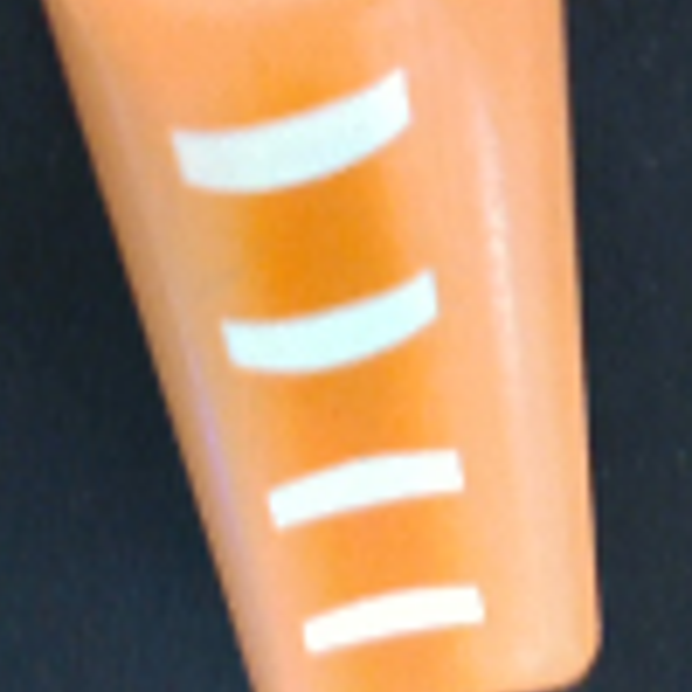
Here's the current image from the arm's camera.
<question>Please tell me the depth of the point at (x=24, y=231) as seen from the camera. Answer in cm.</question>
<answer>Depth: 11.4 cm.</answer>
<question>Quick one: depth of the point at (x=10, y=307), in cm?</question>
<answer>It's about 11.9 cm away.</answer>
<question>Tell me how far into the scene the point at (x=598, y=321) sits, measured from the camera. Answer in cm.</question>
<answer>It's 12.2 cm away.</answer>
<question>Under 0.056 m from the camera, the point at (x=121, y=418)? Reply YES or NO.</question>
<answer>NO</answer>
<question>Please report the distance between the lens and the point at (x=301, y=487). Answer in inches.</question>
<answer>Roughly 3.7 in.</answer>
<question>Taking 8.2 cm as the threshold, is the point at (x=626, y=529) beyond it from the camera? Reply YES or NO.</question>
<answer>YES</answer>
